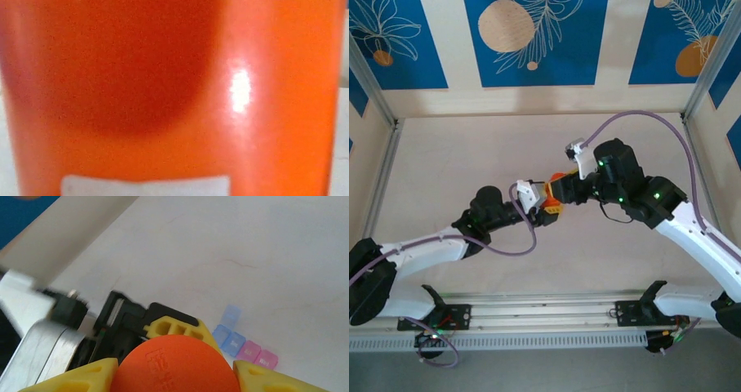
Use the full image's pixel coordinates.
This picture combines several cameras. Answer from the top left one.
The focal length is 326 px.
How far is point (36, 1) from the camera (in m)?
0.044
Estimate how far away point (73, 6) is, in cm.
4.3
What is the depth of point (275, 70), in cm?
4.6
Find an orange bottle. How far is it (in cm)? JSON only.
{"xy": [166, 83], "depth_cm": 4.4}
